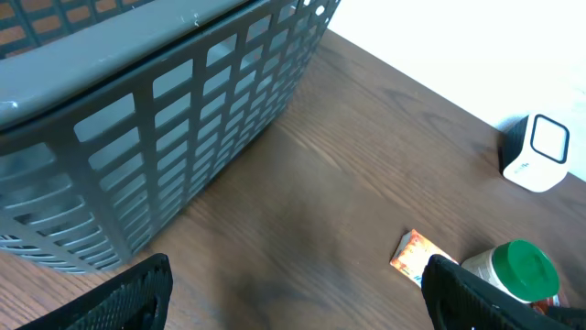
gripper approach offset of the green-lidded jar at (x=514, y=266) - 6.9 inches.
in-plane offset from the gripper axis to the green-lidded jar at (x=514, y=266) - Right 9.6 inches / down 6.8 inches.
